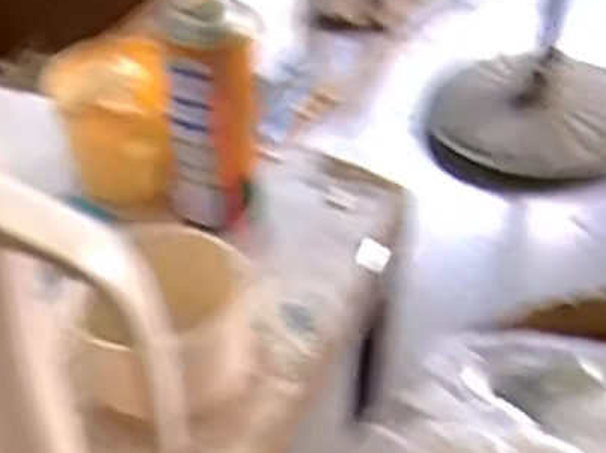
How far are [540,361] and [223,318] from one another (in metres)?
0.323

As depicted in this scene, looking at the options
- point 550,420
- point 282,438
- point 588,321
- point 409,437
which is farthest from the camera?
point 588,321

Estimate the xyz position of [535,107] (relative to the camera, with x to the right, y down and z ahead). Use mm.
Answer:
(413, -210, 2024)

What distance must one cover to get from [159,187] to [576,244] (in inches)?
51.67

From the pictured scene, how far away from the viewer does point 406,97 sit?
2.497 m

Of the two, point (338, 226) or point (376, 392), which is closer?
point (338, 226)

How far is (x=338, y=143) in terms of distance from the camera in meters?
2.111

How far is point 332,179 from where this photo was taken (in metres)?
0.827

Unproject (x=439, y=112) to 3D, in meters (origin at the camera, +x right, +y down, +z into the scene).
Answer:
(0.244, -0.205, 2.024)

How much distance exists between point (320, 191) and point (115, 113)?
0.168 m

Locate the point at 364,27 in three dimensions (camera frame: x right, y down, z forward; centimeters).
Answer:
(12.9, -43.3, 243.4)

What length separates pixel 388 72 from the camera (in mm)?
2483

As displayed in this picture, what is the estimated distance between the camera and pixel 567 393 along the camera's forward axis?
0.863m

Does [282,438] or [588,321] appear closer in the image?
[282,438]

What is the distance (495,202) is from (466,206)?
56mm

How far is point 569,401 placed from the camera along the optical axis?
849 millimetres

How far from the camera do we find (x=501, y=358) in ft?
2.903

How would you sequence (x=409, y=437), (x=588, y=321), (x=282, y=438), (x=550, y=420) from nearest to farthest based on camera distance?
1. (x=282, y=438)
2. (x=409, y=437)
3. (x=550, y=420)
4. (x=588, y=321)

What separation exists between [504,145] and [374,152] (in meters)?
0.240

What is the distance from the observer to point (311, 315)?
72.7 cm

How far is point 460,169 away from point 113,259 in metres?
1.732

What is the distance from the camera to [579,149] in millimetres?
1947

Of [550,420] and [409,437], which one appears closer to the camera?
[409,437]
